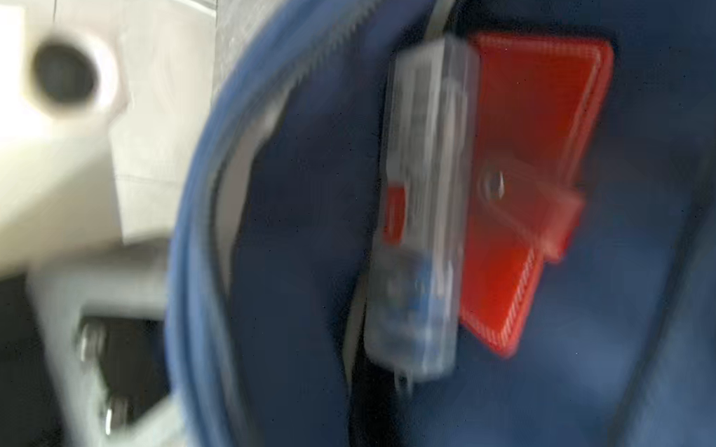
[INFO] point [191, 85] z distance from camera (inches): 30
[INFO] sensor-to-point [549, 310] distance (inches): 6
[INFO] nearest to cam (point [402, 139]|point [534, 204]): point [534, 204]
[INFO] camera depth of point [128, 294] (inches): 6
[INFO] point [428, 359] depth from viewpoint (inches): 7
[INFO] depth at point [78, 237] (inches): 7
